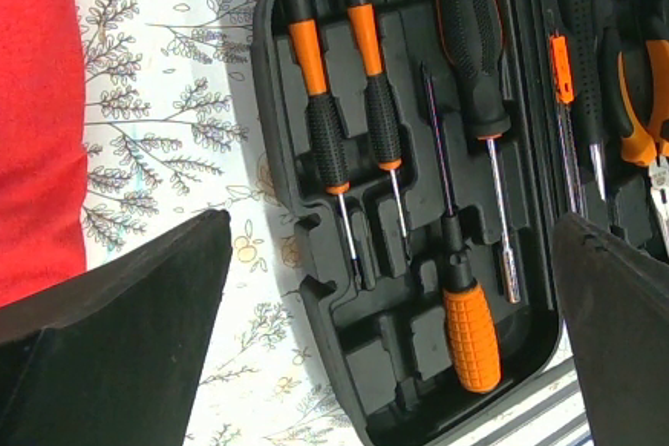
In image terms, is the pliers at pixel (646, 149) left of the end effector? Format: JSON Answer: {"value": false}
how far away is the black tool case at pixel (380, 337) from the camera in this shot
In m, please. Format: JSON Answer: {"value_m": 0.296}
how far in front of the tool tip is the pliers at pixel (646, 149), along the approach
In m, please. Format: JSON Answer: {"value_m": 0.161}
